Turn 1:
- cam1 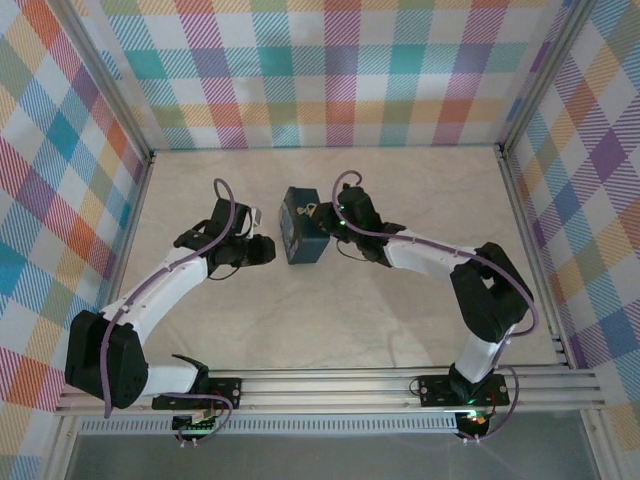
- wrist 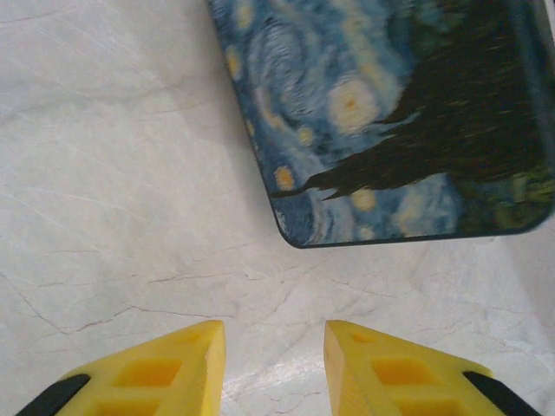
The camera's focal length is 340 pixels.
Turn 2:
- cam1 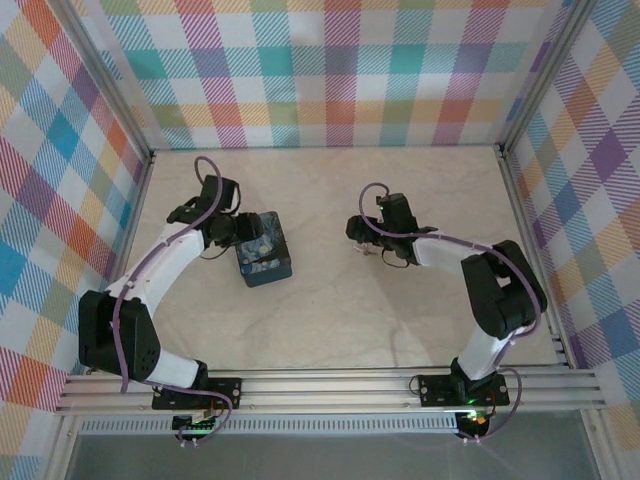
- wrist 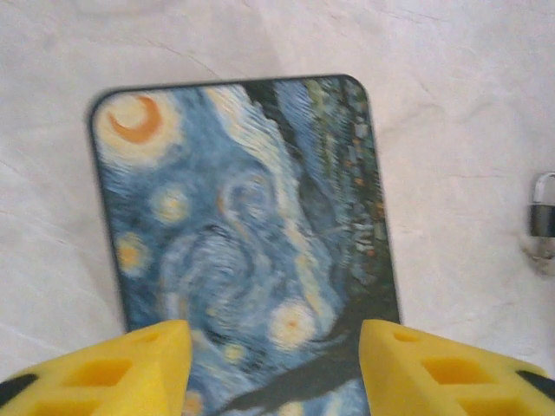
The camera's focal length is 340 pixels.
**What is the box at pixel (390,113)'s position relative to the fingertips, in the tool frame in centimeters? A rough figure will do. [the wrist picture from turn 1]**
right: 4 cm; up: 5 cm; forward: 7 cm

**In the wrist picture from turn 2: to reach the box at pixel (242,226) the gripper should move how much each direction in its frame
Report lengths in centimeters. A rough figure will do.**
left: 1 cm; up: 0 cm; forward: 6 cm

